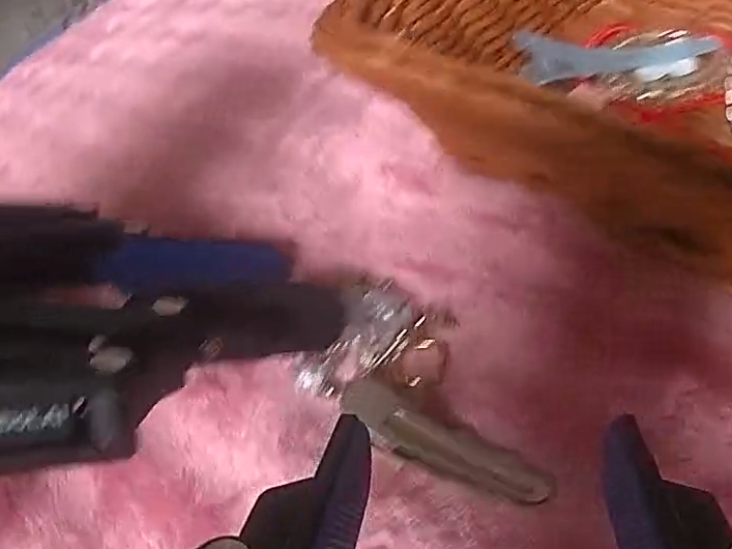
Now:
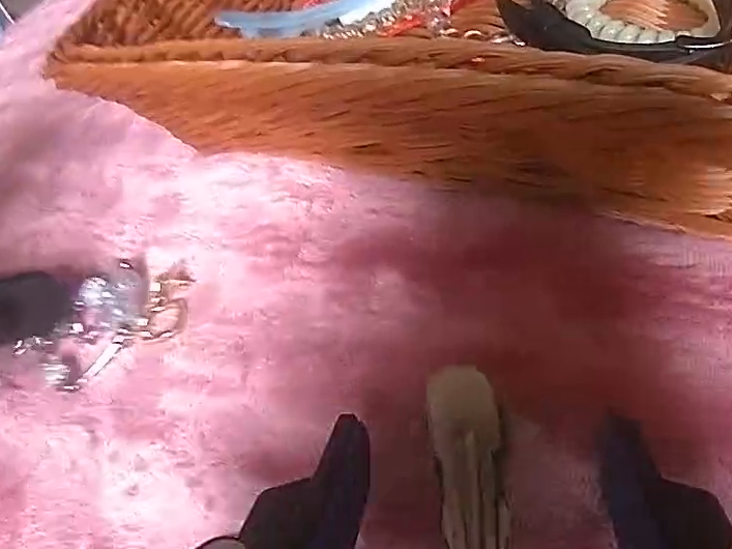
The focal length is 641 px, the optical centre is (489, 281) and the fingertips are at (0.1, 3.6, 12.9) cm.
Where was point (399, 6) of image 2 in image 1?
[698, 77]
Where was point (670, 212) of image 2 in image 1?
out of view
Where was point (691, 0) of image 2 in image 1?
out of view
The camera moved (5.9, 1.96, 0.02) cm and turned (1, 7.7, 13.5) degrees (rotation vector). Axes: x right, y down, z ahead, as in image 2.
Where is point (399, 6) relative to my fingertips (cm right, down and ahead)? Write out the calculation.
In image 1: (698, 77)
Lens distortion: too large to triangulate
Estimated depth ≈ 21.1 cm
Right of the camera ≈ -3.2 cm
Down from the camera ≈ -9.7 cm
From the fingertips = (right, down, depth) - fingertips = (-3.2, -9.7, 21.1) - (0.1, 3.6, 12.9) = (-3.3, -13.3, 8.2) cm
Between the fingers? no
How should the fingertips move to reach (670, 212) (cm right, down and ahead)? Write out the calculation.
In image 1: out of view, so can't triangulate
Estimated depth ≈ 15.1 cm
Right of the camera ≈ 4.4 cm
Down from the camera ≈ -1.7 cm
From the fingertips = (right, down, depth) - fingertips = (4.4, -1.7, 15.1) - (0.1, 3.6, 12.9) = (4.3, -5.3, 2.2) cm
Between the fingers? no
